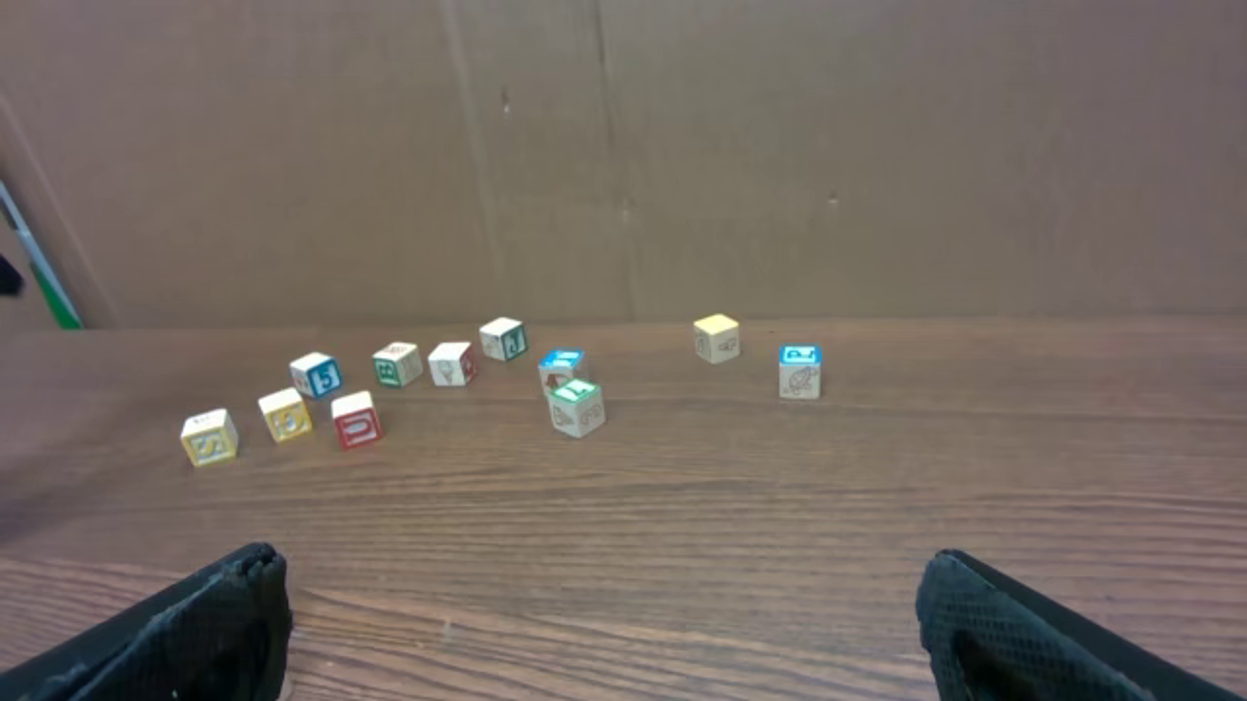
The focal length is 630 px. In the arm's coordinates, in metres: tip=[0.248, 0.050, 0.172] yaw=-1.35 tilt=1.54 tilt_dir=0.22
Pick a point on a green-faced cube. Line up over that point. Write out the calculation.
Green-faced cube: at (577, 409)
Going straight down, the gripper lands: below the image
Offset right in the image ≈ -0.051 m
Offset up in the image ≈ 0.323 m
Image right, in the arm's axes = (cos(yaw), sin(yaw)) = (cos(-1.35), sin(-1.35)) = (0.219, -0.976)
Image up, in the arm's axes = (-sin(yaw), cos(yaw)) = (0.976, 0.219)
Move = offset right × image right + offset up × image up = -0.051 × (0.219, -0.976) + 0.323 × (0.976, 0.219) = (0.304, 0.121) m
Target = tip + move = (0.248, 0.050) + (0.304, 0.121) = (0.552, 0.171) m
Length of the move = √(0.304² + 0.121²) = 0.327 m
Lined up before the move (within 0.02 m)? 0.327 ≥ 0.02, so no
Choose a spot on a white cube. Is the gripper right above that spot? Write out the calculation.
White cube: at (799, 357)
Going straight down, the gripper lands: below the image
Offset right in the image ≈ 0.116 m
Offset up in the image ≈ 0.348 m
Image right, in the arm's axes = (cos(yaw), sin(yaw)) = (cos(-1.35), sin(-1.35)) = (0.219, -0.976)
Image up, in the arm's axes = (-sin(yaw), cos(yaw)) = (0.976, 0.219)
Move = offset right × image right + offset up × image up = 0.116 × (0.219, -0.976) + 0.348 × (0.976, 0.219) = (0.365, -0.037) m
Target = tip + move = (0.248, 0.050) + (0.365, -0.037) = (0.613, 0.013) m
Length of the move = √(0.365² + (-0.037)²) = 0.367 m
Lined up (within 0.02 m)? 0.367 ≥ 0.02, so no
